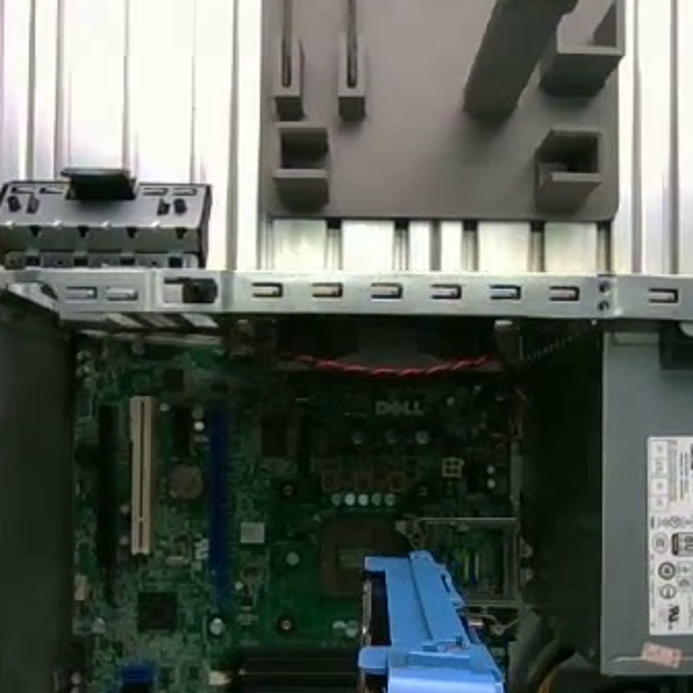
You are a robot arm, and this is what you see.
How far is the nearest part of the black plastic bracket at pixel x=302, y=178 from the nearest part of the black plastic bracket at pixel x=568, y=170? 12cm
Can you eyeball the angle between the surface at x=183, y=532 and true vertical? 87 degrees
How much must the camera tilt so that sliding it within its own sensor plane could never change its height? 6 degrees
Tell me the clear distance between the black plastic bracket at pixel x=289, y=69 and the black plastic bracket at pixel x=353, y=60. 2cm
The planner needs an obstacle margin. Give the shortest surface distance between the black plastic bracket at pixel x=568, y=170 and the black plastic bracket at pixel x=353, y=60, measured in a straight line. 10cm
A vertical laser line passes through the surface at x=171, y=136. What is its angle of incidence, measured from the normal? 0 degrees
